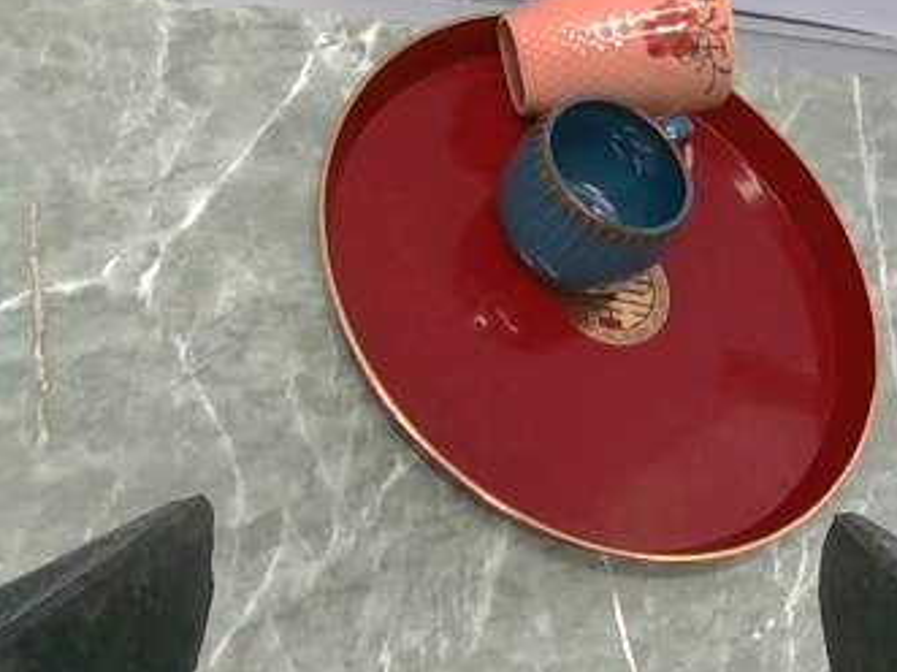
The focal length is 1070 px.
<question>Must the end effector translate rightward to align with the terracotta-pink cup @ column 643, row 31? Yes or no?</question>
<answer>yes</answer>
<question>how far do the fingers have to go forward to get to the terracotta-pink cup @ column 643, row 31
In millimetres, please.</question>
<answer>The fingertips would draw level with the terracotta-pink cup @ column 643, row 31 after a forward move of 379 millimetres.</answer>
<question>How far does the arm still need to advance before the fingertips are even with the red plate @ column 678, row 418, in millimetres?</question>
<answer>To be level with the red plate @ column 678, row 418, the gripper must still advance 246 millimetres.</answer>
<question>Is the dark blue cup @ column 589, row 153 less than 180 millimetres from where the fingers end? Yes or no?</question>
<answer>no</answer>
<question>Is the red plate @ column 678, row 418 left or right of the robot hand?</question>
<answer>Relative to the end effector, the red plate @ column 678, row 418 falls on the right.</answer>
